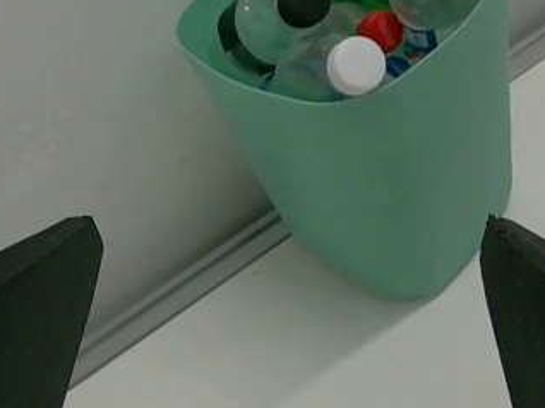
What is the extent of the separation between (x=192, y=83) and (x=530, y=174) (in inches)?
12.96

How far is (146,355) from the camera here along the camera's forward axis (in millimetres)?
642

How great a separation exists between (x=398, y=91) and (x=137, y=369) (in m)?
0.382

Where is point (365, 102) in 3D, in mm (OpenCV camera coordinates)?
(55, -60, 387)

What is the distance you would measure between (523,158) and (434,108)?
10.30 inches

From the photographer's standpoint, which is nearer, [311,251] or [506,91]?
[506,91]

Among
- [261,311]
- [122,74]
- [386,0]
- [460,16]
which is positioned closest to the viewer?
[460,16]

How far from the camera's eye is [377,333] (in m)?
0.578

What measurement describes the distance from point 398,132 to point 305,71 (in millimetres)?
70

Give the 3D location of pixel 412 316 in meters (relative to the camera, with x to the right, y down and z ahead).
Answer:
(0.120, 0.095, 0.576)

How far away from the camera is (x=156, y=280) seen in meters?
0.725

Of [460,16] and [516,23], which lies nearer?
[460,16]

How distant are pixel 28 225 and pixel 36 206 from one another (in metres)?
0.020

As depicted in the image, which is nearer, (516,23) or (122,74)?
(122,74)

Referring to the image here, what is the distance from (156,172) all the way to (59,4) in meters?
0.188

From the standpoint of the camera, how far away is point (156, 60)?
0.582 metres

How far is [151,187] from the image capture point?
0.656m

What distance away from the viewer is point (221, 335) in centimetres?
62.9

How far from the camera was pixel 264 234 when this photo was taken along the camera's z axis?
69.2cm

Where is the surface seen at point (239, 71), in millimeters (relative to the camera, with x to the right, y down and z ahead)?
(-26, -104, 521)

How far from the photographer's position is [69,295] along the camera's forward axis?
139 mm

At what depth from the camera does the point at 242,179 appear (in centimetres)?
70.3

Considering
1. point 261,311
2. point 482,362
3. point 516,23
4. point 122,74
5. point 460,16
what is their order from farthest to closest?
1. point 516,23
2. point 261,311
3. point 122,74
4. point 482,362
5. point 460,16
